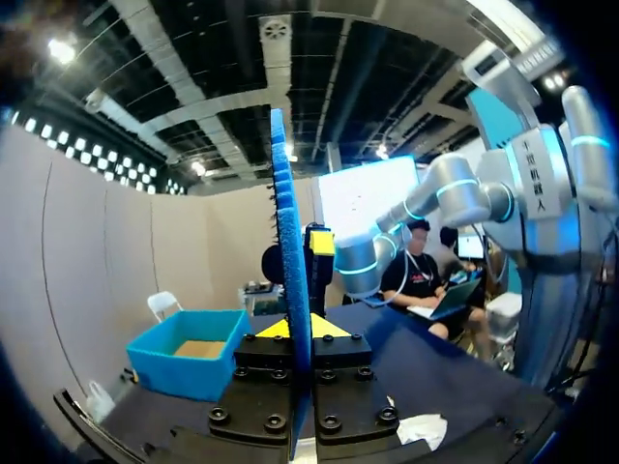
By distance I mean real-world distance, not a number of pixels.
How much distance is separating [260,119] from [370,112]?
2.978 m

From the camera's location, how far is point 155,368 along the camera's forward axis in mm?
324

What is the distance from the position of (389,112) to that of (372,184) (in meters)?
4.174

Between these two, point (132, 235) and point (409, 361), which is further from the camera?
point (132, 235)

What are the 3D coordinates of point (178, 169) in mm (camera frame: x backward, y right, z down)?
(-6015, -4627, -2418)

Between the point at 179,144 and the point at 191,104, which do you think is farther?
the point at 179,144

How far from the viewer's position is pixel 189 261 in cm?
231.7

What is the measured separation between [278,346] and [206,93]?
4988 mm

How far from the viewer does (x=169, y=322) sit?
58.6 centimetres

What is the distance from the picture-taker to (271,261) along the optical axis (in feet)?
1.034

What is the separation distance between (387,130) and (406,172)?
4679 millimetres

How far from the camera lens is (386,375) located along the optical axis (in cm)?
41.7

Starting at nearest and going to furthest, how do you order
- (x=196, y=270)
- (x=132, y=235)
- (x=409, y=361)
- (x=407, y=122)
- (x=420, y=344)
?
(x=409, y=361) → (x=420, y=344) → (x=132, y=235) → (x=196, y=270) → (x=407, y=122)

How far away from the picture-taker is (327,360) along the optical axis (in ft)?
0.232

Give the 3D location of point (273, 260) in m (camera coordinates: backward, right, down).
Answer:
(-0.315, -0.053, 0.037)

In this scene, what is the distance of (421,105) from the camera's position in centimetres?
389.6

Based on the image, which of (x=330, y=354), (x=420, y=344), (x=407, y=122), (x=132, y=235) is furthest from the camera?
(x=407, y=122)

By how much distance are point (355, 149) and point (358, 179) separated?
4952mm

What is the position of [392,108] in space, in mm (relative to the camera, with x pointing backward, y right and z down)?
(-4297, 2243, -3389)

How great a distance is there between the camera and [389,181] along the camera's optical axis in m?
1.781

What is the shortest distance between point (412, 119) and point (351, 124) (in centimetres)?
182.1

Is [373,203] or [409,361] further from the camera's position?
[373,203]

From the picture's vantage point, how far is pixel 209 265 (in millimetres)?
2552
